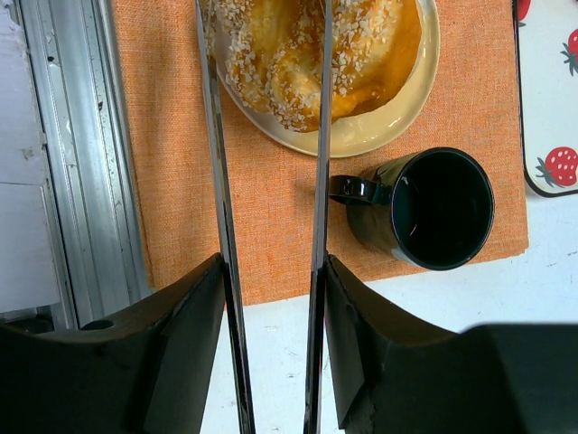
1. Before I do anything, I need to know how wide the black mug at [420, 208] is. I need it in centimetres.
11.1 cm
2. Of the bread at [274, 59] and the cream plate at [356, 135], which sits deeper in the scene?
The cream plate
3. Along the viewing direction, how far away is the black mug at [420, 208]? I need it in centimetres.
33.1 cm
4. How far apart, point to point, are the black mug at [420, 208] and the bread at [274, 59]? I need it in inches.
8.0 in
